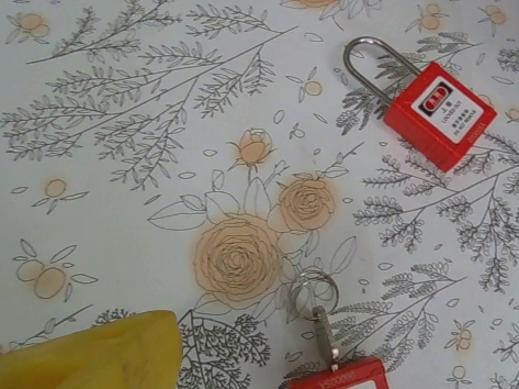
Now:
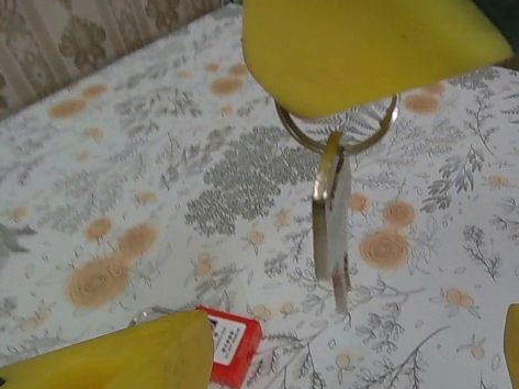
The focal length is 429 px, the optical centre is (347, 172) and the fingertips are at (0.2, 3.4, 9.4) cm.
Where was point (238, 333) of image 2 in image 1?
[473, 115]
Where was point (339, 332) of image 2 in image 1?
out of view
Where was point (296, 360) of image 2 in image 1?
[510, 174]
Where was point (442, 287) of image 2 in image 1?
out of view
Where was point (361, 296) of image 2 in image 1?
out of view
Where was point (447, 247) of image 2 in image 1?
out of view
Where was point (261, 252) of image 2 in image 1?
[499, 36]
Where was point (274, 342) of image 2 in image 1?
[492, 143]
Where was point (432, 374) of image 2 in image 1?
out of view
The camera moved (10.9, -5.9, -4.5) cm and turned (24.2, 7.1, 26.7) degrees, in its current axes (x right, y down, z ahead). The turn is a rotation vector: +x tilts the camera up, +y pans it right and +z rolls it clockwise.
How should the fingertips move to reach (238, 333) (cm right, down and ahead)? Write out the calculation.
Match in image 1: (473, 115)
Lens distortion: small
Without the rotation = (473, 115) rotated by (-24.2, -7.1, -26.7) degrees = (423, 254)
Shift in x = 423 - 238 = 185 px
Pixels from centre = 423 - 347 = 76 px
Depth = (focal length · move right - pixels from centre · move ahead) / shift = (429 · 10.9 - 76 · (-4.5)) / 185 = (4676.1 - (-342)) / 185 = 5018.1 / 185 = 27.1 cm
Right of the camera = (x - centre x) · depth / focal length = (238 - 347) · 27.1 / 429 = -6.9 cm
Down from the camera = (y - centre y) · depth / focal length = (333 - 172) · 27.1 / 429 = 10.2 cm
From the fingertips = (right, down, depth) - fingertips = (-6.9, 10.2, 27.1) - (0.2, 3.4, 9.4) = (-7.1, 6.8, 17.7) cm
Is that point where the fingertips would close? no
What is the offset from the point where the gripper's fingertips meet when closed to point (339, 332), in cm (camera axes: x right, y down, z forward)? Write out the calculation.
Match in image 1: out of view, so can't triangulate
Estimated depth ≈ 29.2 cm
Right of the camera = (x - centre x) · depth / focal length = (339 - 347) · 29.2 / 429 = -0.5 cm
Down from the camera = (y - centre y) · depth / focal length = (332 - 172) · 29.2 / 429 = 10.9 cm
From the fingertips = (right, down, depth) - fingertips = (-0.5, 10.9, 29.2) - (0.2, 3.4, 9.4) = (-0.7, 7.5, 19.8) cm
Is that point where the fingertips would close? no
